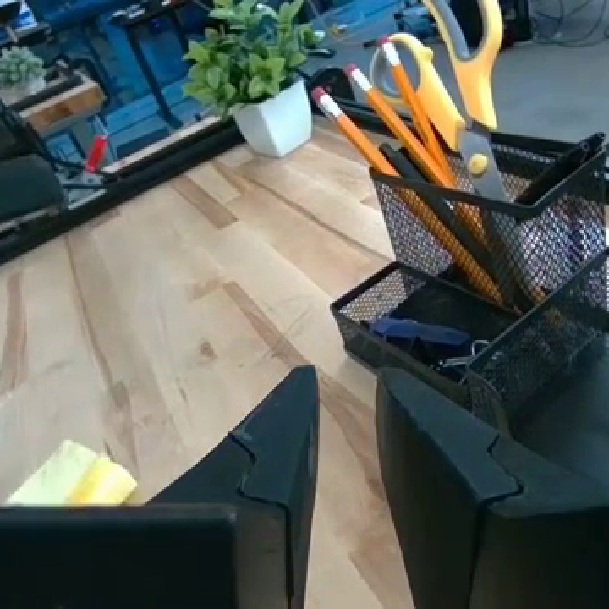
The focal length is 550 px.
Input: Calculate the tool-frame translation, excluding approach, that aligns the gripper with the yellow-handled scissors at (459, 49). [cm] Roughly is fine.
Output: 7 cm right, 8 cm up.
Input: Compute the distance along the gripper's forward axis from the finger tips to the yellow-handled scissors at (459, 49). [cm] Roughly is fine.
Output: 22 cm.
